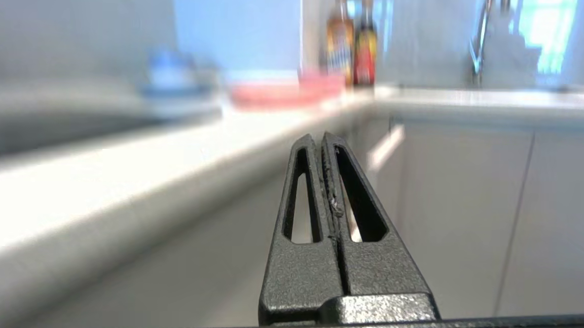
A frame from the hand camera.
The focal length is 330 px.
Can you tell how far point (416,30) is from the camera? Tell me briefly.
The depth of point (416,30) is 1307 millimeters.
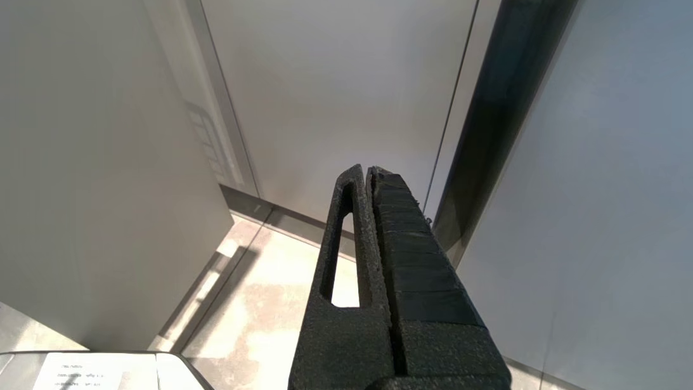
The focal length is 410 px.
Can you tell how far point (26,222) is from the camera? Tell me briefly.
The depth of point (26,222) is 382 millimeters.
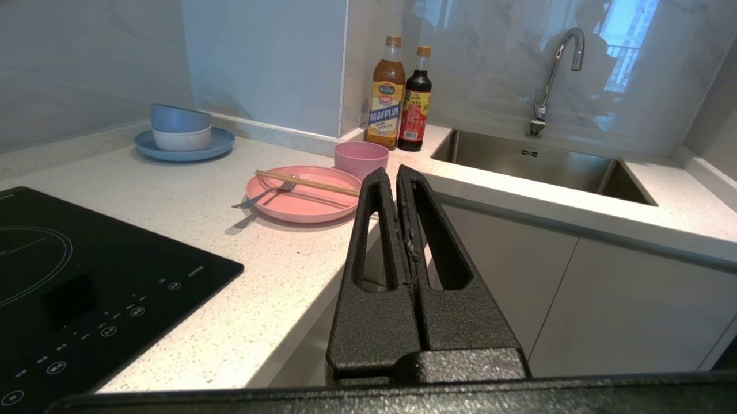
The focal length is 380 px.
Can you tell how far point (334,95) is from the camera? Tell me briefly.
The depth of point (334,95) is 827 millimeters.
